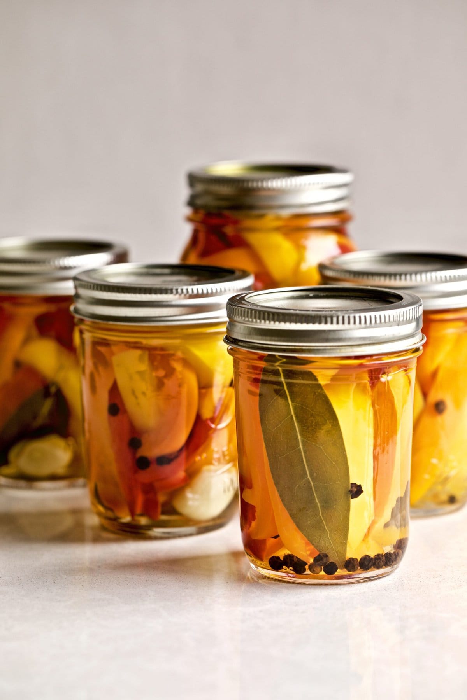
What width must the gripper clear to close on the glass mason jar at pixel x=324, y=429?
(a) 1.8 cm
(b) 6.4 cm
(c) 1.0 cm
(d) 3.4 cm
b
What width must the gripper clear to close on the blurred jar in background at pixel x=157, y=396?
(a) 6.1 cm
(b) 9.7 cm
a
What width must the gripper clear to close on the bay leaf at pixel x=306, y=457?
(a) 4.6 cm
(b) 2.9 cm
b
